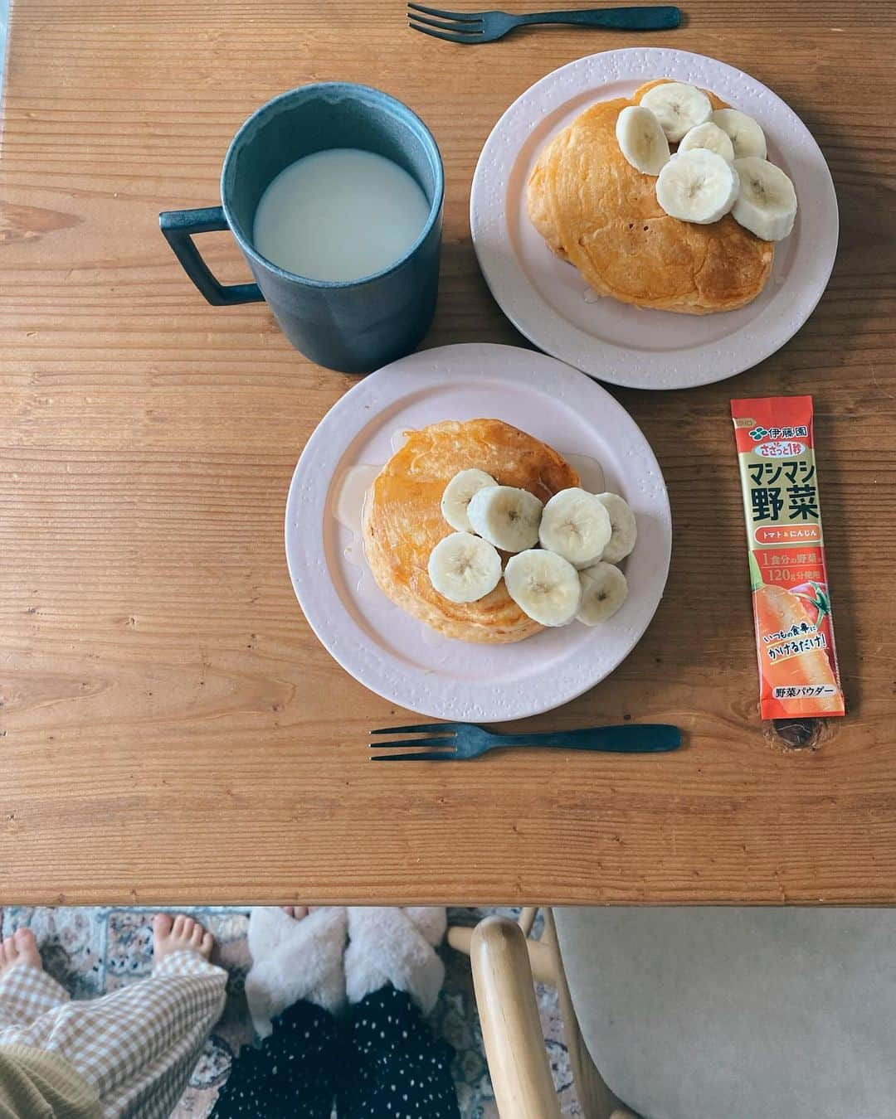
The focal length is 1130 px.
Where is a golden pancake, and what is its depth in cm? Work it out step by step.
Position in the image: (636, 224)
Edge pixels: (540, 154), (748, 302)
Size in the image = √((748 - 540)² + (302 - 154)²) = 255 px
Actual size ≈ 11.6 cm
Distance from the camera = focal length × actual size / size in the image = 1130 × 11.6 / 255 = 51.4 cm
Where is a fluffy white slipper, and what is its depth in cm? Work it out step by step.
Position in the image: (294, 961)
Edge pixels: (255, 1029), (329, 905)
Size in the image = √((329 - 255)² + (1029 - 905)²) = 144 px
Actual size ≈ 10.8 cm
Distance from the camera = focal length × actual size / size in the image = 1130 × 10.8 / 144 = 84.8 cm
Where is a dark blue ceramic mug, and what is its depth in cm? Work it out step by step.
Position in the image: (325, 303)
Edge pixels: (294, 91), (356, 370)
Size in the image = √((356 - 294)² + (370 - 91)²) = 286 px
Actual size ≈ 12.0 cm
Distance from the camera = focal length × actual size / size in the image = 1130 × 12.0 / 286 = 47.4 cm
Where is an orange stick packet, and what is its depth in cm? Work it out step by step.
Position in the image: (787, 557)
Edge pixels: (770, 399), (803, 716)
Size in the image = √((803 - 770)² + (716 - 399)²) = 319 px
Actual size ≈ 14.8 cm
Distance from the camera = focal length × actual size / size in the image = 1130 × 14.8 / 319 = 52.4 cm
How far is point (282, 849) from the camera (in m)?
0.499
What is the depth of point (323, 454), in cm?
52.1
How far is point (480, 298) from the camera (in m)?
0.553
